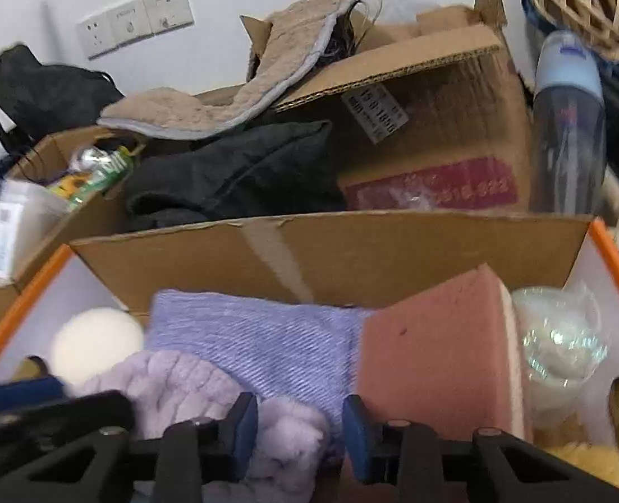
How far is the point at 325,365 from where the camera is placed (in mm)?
192

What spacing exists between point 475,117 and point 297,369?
267 millimetres

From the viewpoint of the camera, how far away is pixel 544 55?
0.325 m

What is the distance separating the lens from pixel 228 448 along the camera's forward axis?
0.089m

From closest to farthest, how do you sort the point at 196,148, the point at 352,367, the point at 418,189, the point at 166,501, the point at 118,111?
1. the point at 166,501
2. the point at 352,367
3. the point at 196,148
4. the point at 418,189
5. the point at 118,111

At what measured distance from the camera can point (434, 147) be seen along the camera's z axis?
350 mm

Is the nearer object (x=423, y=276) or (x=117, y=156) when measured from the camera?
(x=423, y=276)

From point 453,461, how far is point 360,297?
162 mm

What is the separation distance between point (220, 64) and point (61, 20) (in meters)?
0.382

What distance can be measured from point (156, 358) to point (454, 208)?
276 mm

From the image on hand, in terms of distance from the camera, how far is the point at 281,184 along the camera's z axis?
0.263 metres

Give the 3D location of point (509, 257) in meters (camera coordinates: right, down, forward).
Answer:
(0.106, 0.000, 0.204)

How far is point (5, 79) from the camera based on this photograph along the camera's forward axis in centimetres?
52.0

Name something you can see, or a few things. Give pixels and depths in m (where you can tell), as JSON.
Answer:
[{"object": "water bottle", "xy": [569, 126]}, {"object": "box stand cardboard boxes", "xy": [440, 126], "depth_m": 0.343}, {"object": "pink sponge block", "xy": [435, 350], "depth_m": 0.152}, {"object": "folded lilac knit cloth", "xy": [255, 339], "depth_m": 0.203}, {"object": "white ball", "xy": [95, 345], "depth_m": 0.207}, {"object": "fluffy lilac plush", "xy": [188, 384], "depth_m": 0.163}]

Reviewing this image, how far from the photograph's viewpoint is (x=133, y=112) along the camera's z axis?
14.81 inches

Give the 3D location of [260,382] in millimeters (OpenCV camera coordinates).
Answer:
(-23, 60, 186)

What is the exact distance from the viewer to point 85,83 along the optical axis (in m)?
0.576

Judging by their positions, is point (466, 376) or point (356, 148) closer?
point (466, 376)
